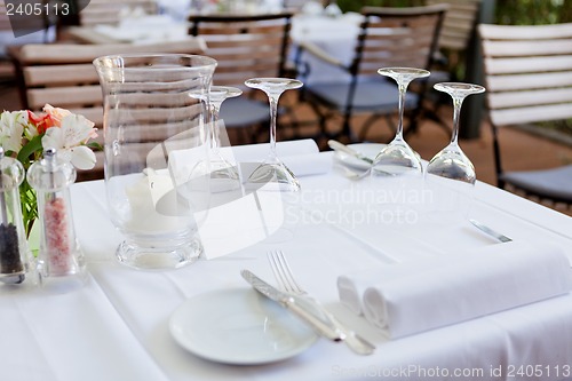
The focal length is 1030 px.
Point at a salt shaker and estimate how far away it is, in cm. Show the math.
Location: (56, 222)
Edge pixels: (48, 148), (63, 286)
Span in pixels = √((63 - 48)² + (286 - 148)²) = 139 px
Real span ≈ 16.0 cm
Depth = focal length · real span / span in pixels = 1030 · 16.0 / 139 = 118.6 cm
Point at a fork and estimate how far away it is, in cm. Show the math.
Location: (299, 291)
Edge pixels: (267, 255), (370, 354)
Span in pixels = √((370 - 267)² + (354 - 255)²) = 143 px
Real span ≈ 16.7 cm
Depth = focal length · real span / span in pixels = 1030 · 16.7 / 143 = 120.3 cm
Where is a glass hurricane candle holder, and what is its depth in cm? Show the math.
Location: (156, 155)
Edge pixels: (156, 54), (158, 269)
Span in pixels = √((158 - 156)² + (269 - 54)²) = 215 px
Real span ≈ 25.7 cm
Depth = focal length · real span / span in pixels = 1030 · 25.7 / 215 = 123.1 cm
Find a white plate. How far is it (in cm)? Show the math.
Location: (239, 328)
Edge pixels: (171, 319), (316, 338)
Span in pixels = √((316 - 171)² + (338 - 319)²) = 146 px
Real span ≈ 15.6 cm
Depth = focal length · real span / span in pixels = 1030 · 15.6 / 146 = 110.1 cm
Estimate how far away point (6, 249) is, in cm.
120.0
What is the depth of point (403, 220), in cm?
142.9
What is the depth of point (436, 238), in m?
1.359
